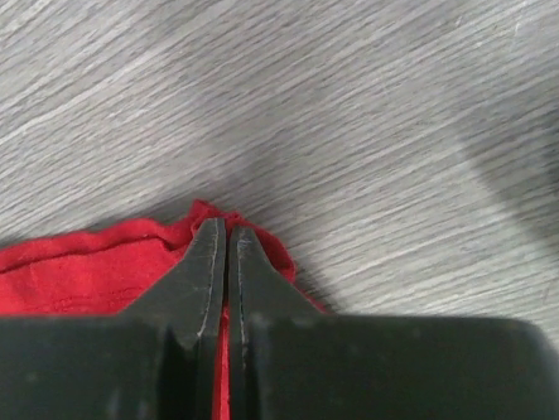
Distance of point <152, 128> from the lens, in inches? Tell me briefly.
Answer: The distance from the camera to point <152, 128> is 6.4 inches.
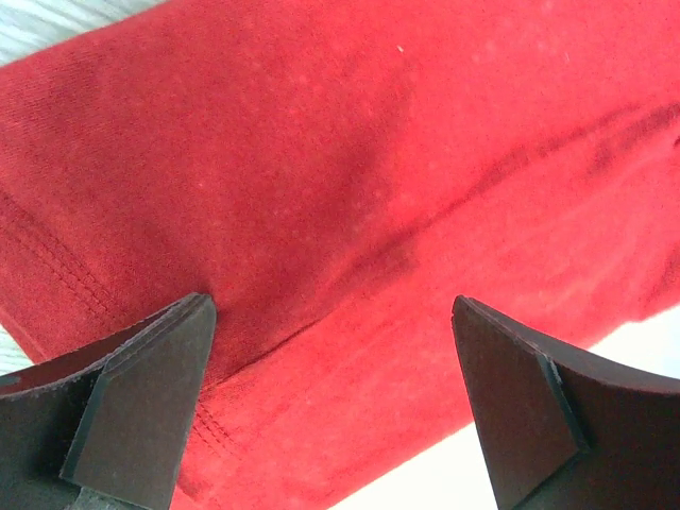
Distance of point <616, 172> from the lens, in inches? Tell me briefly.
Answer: The distance from the camera to point <616, 172> is 7.7 inches.
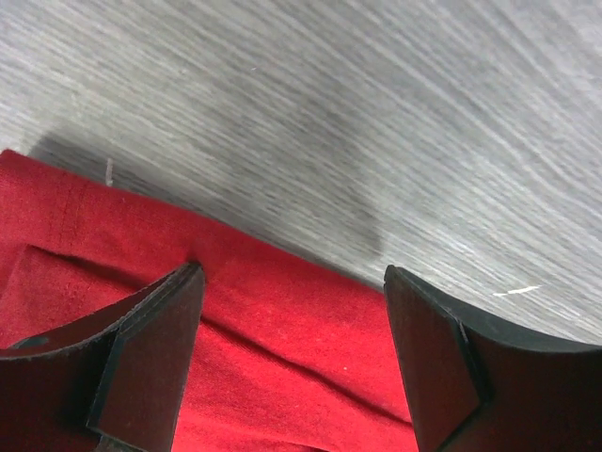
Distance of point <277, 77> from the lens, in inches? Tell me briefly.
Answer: The distance from the camera to point <277, 77> is 4.9 inches.
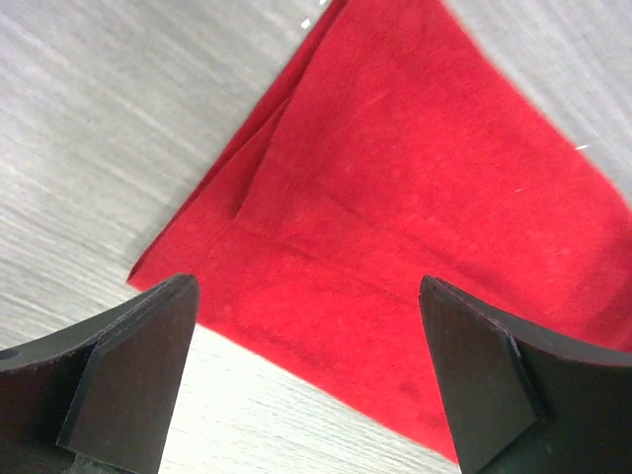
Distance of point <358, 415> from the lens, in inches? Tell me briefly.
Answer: The distance from the camera to point <358, 415> is 10.7 inches.
